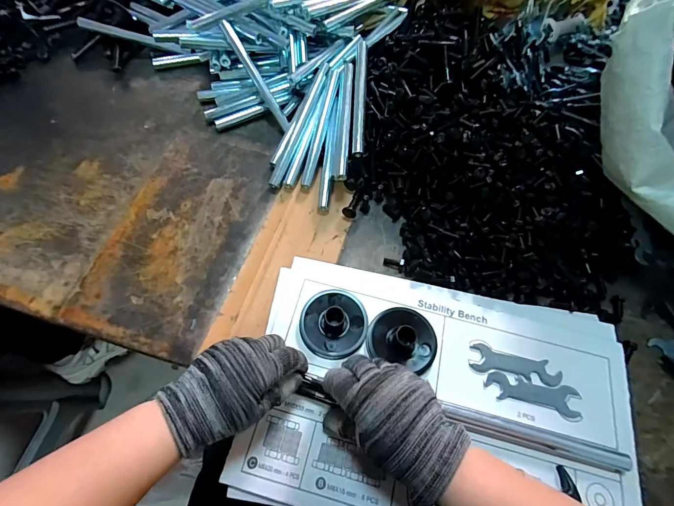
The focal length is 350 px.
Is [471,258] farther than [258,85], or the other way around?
[258,85]

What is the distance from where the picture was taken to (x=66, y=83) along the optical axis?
0.57 metres

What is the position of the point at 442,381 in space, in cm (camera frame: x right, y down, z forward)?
(10.7, 13.1, 35.4)

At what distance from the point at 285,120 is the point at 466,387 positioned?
417 mm

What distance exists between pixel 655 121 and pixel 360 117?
304 mm

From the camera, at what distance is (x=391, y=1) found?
1.859 ft

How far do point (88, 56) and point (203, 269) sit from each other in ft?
1.55

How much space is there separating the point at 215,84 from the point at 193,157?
13.5 cm

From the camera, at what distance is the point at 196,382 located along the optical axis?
0.28 m

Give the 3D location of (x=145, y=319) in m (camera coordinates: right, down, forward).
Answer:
(-0.212, 0.074, 0.385)

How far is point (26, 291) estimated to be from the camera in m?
0.40

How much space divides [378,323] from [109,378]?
1.03 m

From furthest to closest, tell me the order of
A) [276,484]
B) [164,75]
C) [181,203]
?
[164,75]
[181,203]
[276,484]

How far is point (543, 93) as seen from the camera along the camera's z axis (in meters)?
0.47

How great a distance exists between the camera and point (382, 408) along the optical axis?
26.6 centimetres

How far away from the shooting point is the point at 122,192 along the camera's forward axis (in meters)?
0.46

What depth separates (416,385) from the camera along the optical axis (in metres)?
0.29

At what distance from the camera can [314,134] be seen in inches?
18.84

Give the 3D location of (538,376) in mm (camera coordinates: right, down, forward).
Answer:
(208, 127, 360)

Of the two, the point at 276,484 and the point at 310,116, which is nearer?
the point at 276,484

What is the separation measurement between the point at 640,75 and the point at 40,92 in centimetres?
80.6

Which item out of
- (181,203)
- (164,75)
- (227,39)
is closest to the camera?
(181,203)

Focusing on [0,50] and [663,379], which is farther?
[0,50]
